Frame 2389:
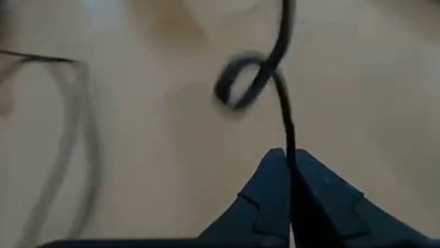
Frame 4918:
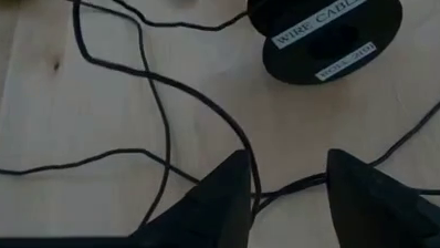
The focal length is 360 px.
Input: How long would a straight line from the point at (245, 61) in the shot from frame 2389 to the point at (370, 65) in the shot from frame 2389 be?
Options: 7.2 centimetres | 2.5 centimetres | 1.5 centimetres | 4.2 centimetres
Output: 7.2 centimetres
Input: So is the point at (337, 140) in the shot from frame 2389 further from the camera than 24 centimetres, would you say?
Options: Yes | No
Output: No
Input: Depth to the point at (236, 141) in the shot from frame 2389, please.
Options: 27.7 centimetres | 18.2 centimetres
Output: 18.2 centimetres
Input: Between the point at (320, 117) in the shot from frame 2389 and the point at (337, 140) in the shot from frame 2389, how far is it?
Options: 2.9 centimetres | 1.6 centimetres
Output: 1.6 centimetres
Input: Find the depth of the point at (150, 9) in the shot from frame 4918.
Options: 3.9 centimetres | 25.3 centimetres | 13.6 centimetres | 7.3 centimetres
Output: 25.3 centimetres
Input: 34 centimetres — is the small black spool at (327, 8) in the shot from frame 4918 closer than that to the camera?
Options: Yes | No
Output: Yes
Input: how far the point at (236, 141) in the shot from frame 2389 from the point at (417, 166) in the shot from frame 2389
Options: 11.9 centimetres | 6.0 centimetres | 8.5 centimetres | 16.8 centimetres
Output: 8.5 centimetres
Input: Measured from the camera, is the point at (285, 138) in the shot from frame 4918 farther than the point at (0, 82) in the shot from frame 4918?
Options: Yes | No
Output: No
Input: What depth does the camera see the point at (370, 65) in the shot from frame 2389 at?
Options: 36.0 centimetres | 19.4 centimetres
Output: 19.4 centimetres
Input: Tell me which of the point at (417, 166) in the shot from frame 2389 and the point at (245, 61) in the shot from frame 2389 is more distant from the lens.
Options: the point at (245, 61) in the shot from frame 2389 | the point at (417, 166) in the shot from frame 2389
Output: the point at (245, 61) in the shot from frame 2389
